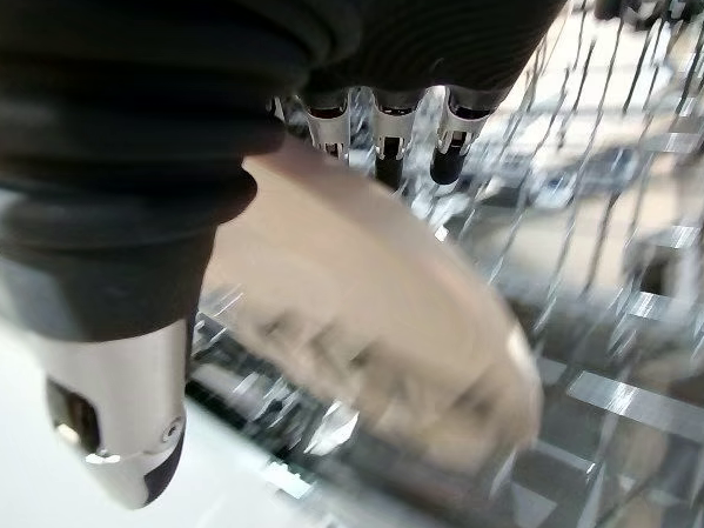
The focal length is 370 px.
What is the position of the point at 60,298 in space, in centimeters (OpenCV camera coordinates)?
(-5.0, 0.6, 6.2)

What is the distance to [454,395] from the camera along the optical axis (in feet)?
0.395

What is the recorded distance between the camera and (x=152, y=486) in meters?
0.093

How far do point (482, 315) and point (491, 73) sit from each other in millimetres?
53

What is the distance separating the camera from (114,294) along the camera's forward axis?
2.57 inches

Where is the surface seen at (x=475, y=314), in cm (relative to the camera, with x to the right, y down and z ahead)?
(3.0, 1.2, 9.1)

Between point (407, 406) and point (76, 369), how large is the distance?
10.3 centimetres

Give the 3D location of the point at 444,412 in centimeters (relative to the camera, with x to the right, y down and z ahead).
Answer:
(3.2, 5.1, 12.7)

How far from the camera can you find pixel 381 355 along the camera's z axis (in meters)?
0.125

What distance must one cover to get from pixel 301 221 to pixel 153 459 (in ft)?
0.229

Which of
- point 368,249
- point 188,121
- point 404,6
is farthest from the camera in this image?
point 368,249

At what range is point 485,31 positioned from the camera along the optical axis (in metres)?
0.067

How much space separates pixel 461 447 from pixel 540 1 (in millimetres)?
132

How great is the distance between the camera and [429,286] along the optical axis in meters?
0.088

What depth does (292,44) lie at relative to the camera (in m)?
0.048

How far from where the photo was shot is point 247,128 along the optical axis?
0.060 metres

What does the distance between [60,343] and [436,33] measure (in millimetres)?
87

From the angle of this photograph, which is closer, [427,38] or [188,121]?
[188,121]

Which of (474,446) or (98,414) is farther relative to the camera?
(474,446)

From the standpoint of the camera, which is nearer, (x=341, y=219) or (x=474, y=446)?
(x=341, y=219)

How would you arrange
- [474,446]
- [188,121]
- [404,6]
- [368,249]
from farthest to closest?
[474,446] > [368,249] > [404,6] > [188,121]

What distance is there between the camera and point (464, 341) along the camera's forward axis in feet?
0.326

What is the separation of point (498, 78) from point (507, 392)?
3.27 inches
